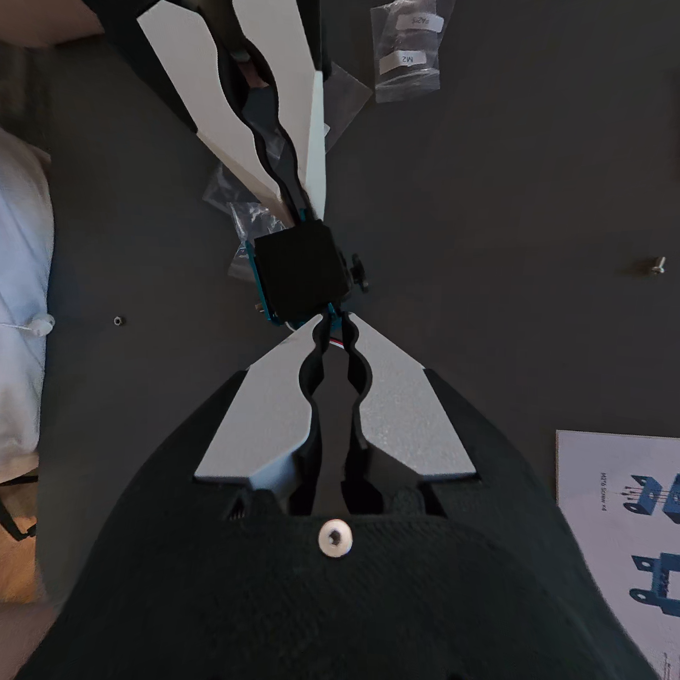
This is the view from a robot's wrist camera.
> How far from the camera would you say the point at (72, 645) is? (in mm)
Close to 42 mm.
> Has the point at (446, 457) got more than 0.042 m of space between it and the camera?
Yes.
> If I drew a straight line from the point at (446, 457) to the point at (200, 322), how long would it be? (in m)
Close to 0.201 m.
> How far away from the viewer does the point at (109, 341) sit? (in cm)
Around 23.0 cm.
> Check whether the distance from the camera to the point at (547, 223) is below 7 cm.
No.
